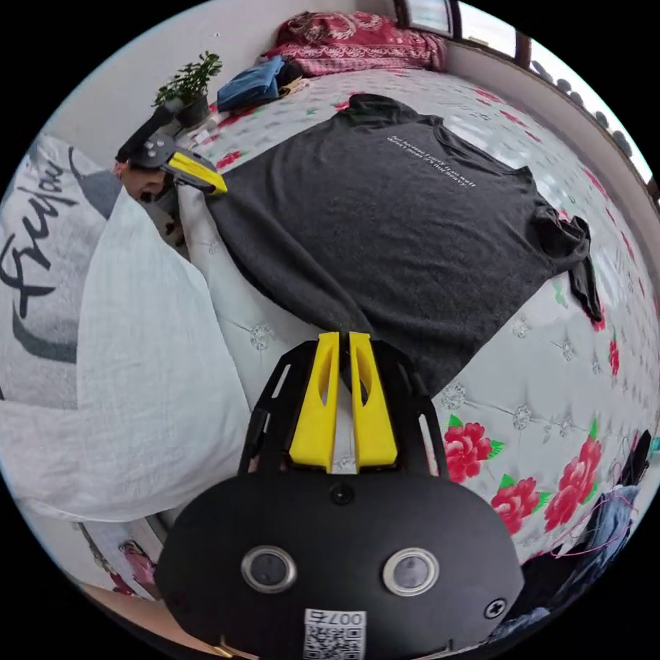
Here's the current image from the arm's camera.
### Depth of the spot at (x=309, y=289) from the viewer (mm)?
The depth is 217 millimeters.

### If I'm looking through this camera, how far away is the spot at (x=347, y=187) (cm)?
I'd say 25.2 centimeters.

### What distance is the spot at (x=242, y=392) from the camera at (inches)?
The camera is 8.5 inches from the spot at (x=242, y=392).

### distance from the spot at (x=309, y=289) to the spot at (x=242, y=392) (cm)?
Around 14.3 centimeters.

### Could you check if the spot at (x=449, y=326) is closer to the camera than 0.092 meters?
no

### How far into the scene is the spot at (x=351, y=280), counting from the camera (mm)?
Around 219 millimeters.

